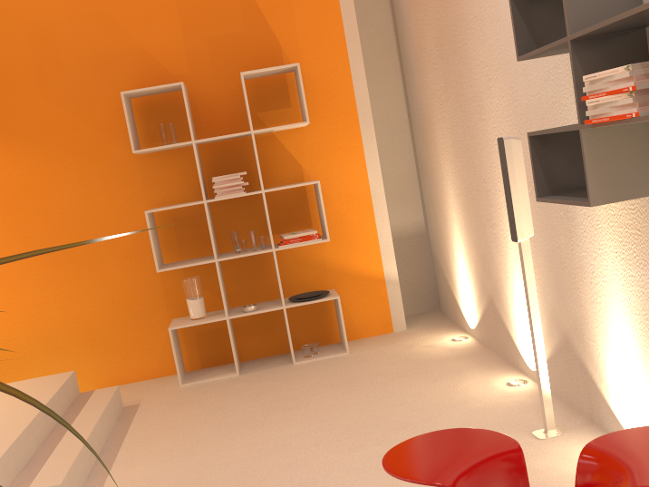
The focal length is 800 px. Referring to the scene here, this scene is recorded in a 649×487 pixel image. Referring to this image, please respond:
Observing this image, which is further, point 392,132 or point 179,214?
point 392,132

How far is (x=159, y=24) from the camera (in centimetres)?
562

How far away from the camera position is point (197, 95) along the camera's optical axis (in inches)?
224

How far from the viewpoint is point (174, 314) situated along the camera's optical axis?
19.0ft

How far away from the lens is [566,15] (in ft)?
8.26

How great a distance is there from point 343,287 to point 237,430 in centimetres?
183

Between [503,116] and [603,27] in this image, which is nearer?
[603,27]

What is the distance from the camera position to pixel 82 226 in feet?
18.7

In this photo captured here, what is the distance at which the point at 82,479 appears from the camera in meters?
3.88

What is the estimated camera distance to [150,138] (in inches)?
224

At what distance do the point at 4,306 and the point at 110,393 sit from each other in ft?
4.08

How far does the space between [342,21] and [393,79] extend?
30.2 inches

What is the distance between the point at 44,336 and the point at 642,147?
176 inches

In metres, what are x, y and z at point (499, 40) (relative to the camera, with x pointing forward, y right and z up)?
(3.90, 0.84, 0.98)

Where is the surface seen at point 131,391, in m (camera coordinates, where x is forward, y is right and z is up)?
(5.57, -1.34, -1.03)

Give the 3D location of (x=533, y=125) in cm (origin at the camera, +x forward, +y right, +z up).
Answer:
(365, 95, 53)

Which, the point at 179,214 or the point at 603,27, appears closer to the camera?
the point at 603,27

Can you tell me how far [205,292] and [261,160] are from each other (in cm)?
103

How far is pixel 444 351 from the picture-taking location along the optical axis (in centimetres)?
520

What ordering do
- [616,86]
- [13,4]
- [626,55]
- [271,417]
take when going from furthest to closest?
[13,4], [271,417], [626,55], [616,86]

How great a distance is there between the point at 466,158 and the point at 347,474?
7.16 feet

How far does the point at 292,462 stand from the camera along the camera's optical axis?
3704mm

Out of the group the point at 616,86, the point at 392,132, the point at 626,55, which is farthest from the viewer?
the point at 392,132
